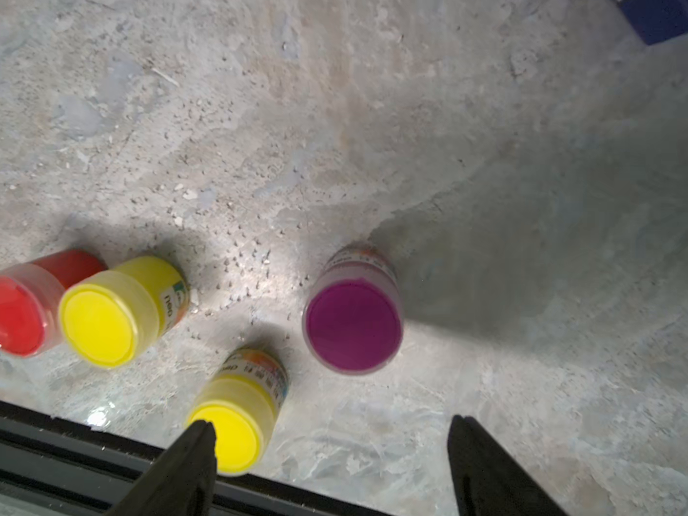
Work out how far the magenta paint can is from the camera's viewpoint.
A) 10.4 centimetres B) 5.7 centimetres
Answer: A) 10.4 centimetres
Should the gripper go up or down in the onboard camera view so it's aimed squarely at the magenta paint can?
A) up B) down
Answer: A) up
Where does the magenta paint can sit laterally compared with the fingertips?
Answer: 0.9 centimetres right
